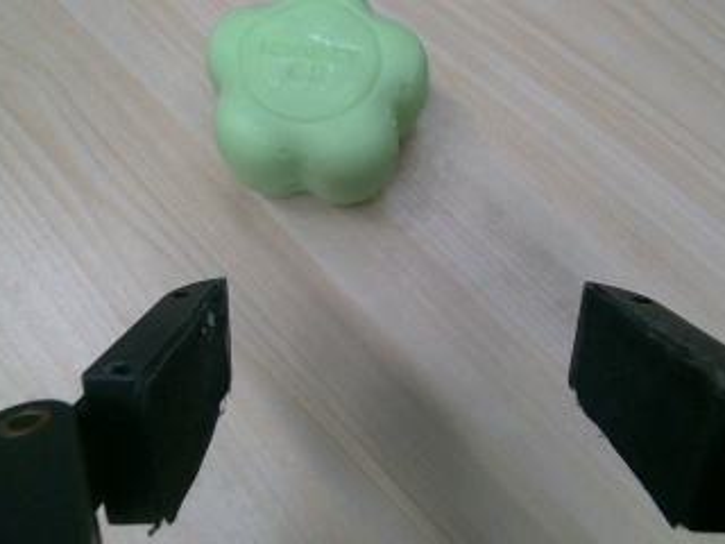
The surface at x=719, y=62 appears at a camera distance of 17.0 cm.
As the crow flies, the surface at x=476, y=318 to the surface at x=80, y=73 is 16.0 cm.
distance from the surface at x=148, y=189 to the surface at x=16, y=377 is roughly 7.1 cm
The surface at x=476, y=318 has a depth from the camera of 15.3 cm.
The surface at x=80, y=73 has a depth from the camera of 17.1 cm.
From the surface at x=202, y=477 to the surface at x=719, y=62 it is 21.6 cm.
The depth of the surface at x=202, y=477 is 14.3 cm.
